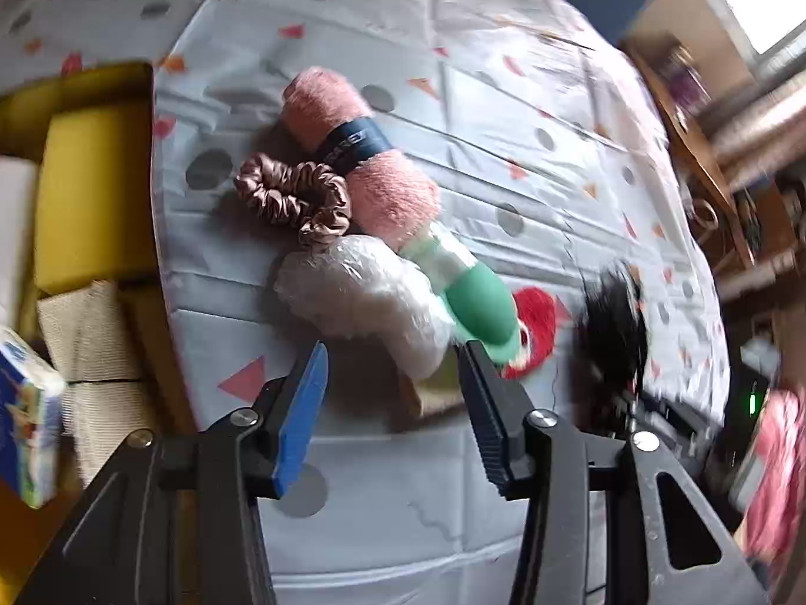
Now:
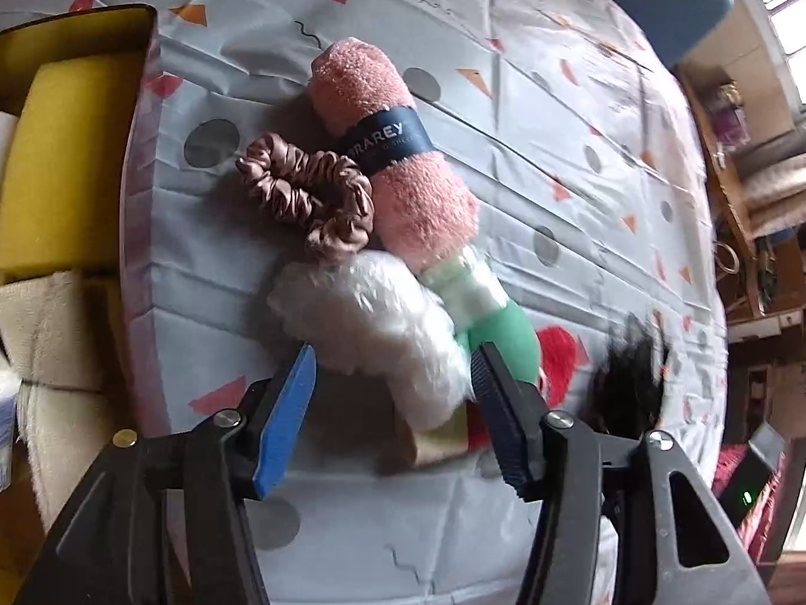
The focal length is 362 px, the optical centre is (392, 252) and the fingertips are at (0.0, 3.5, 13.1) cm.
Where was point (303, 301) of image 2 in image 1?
[303, 284]
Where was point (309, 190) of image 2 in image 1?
[296, 196]
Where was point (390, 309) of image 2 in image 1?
[374, 275]
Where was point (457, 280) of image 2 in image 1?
[430, 251]
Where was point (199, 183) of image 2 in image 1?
[203, 203]
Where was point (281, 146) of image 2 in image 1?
[268, 163]
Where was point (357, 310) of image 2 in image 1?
[348, 280]
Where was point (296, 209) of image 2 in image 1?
[287, 212]
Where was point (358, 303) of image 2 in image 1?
[349, 274]
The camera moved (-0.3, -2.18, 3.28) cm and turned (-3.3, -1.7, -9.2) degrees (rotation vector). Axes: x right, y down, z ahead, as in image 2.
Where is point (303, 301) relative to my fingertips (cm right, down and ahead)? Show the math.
Same point in image 1: (303, 284)
Lens distortion: small
Corrected for the turn = (303, 284) rotated by (3.3, 1.7, 9.2) degrees = (312, 249)
Disparity in y = 249 − 301 = -52 px
Pixels from centre = 249 − 252 = -3 px
Depth = (focal length × move down − pixels from centre × move ahead) ÷ disparity = (362 × (-2.18) − (-3) × 3.28) ÷ (-52) = (-789.16 − (-9.84)) ÷ (-52) = -779.32 ÷ (-52) = 15.0 cm
Right of the camera = (x − centre x) × depth ÷ focal length = (303 − 392) × 15.0 ÷ 362 = -3.7 cm
Down from the camera = (y − centre y) × depth ÷ focal length = (301 − 252) × 15.0 ÷ 362 = 2.0 cm
Offset = (right, down, depth) − fingertips = (-3.7, 2.0, 15.0) − (0.0, 3.5, 13.1) = (-3.7, -1.5, 1.9) cm
Between the fingers? no
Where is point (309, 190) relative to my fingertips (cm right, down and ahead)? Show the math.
Same point in image 1: (296, 196)
Lens distortion: small
Corrected for the turn = (296, 196) rotated by (3.3, 1.7, 9.2) degrees = (318, 161)
Disparity in y = 161 − 190 = -29 px
Pixels from centre = 161 − 252 = -91 px
Depth = (focal length × move down − pixels from centre × move ahead) ÷ disparity = (362 × (-2.18) − (-91) × 3.28) ÷ (-29) = (-789.16 − (-298.48)) ÷ (-29) = -490.68 ÷ (-29) = 16.9 cm
Right of the camera = (x − centre x) × depth ÷ focal length = (309 − 392) × 16.9 ÷ 362 = -3.9 cm
Down from the camera = (y − centre y) × depth ÷ focal length = (190 − 252) × 16.9 ÷ 362 = -2.9 cm
Offset = (right, down, depth) − fingertips = (-3.9, -2.9, 16.9) − (0.0, 3.5, 13.1) = (-3.9, -6.4, 3.8) cm
Between the fingers? no
